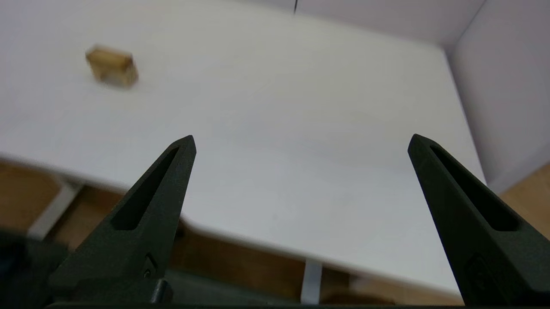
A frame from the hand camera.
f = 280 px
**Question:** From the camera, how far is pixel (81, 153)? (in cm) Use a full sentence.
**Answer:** Pixel (81, 153) lies at roughly 33.7 cm from the camera.

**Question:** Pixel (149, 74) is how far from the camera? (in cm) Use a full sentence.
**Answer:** Relative to the camera, pixel (149, 74) sits at a depth of 45.1 cm.

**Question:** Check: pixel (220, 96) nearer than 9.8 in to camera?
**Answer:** no

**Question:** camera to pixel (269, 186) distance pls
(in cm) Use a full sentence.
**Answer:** Relative to the camera, pixel (269, 186) sits at a depth of 33.7 cm.

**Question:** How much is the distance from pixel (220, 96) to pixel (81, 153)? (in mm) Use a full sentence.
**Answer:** As the crow flies, pixel (220, 96) to pixel (81, 153) is 200 mm.

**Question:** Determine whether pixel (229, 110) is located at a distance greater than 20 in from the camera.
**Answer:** no

